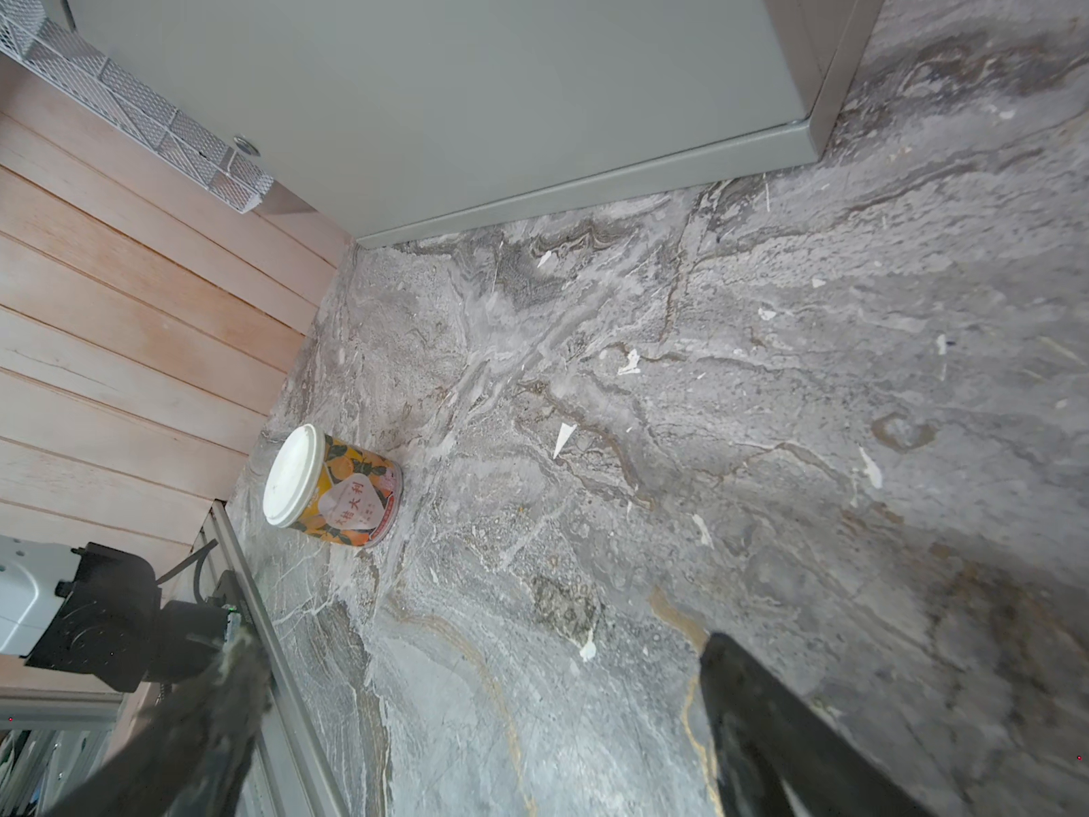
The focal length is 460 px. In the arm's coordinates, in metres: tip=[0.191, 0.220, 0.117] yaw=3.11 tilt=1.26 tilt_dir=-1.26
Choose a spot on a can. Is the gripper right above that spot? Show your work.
Can: pixel (331, 495)
Where the gripper would land: (698, 698)
Offset right in the picture ~ -0.183 m
Offset up in the picture ~ 0.115 m
Picture right, in the arm's axes = (cos(yaw), sin(yaw)) = (cos(3.11), sin(3.11)) = (-1.000, 0.032)
Picture up, in the arm's axes = (-sin(yaw), cos(yaw)) = (-0.032, -1.000)
Move = offset right * picture right + offset up * picture up = -0.183 * (-1.000, 0.032) + 0.115 * (-0.032, -1.000) = (0.179, -0.121) m
Target = tip + move = (0.191, 0.220) + (0.179, -0.121) = (0.370, 0.099) m
Length of the move = sqrt(0.179**2 + (-0.121)**2) = 0.216 m
Lined up (within 0.02 m)? 0.216 >= 0.02, so no
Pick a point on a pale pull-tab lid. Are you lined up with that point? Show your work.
Pale pull-tab lid: pixel (290, 483)
Where the gripper would land: (698, 698)
Offset right in the picture ~ -0.198 m
Offset up in the picture ~ 0.121 m
Picture right, in the arm's axes = (cos(yaw), sin(yaw)) = (cos(3.11), sin(3.11)) = (-1.000, 0.032)
Picture up, in the arm's axes = (-sin(yaw), cos(yaw)) = (-0.032, -1.000)
Move = offset right * picture right + offset up * picture up = -0.198 * (-1.000, 0.032) + 0.121 * (-0.032, -1.000) = (0.194, -0.127) m
Target = tip + move = (0.191, 0.220) + (0.194, -0.127) = (0.385, 0.093) m
Length of the move = sqrt(0.194**2 + (-0.127)**2) = 0.232 m
Lined up (within 0.02 m)? 0.232 >= 0.02, so no
